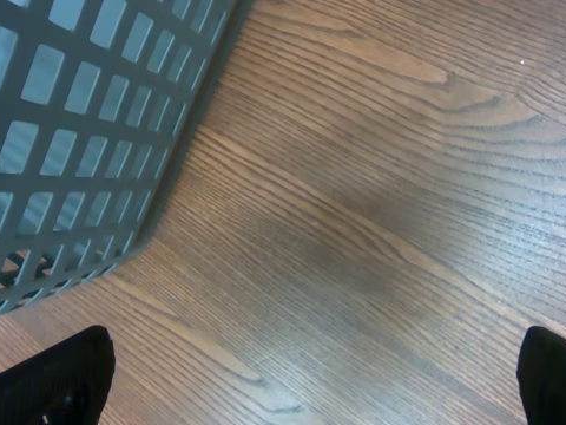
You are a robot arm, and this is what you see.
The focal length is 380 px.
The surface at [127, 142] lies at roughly 26cm from the camera.
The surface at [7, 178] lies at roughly 19cm from the camera.
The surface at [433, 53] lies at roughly 28cm from the camera.
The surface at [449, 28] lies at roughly 27cm from the camera.
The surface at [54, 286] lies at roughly 27cm from the camera.
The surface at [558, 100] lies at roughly 25cm from the camera.
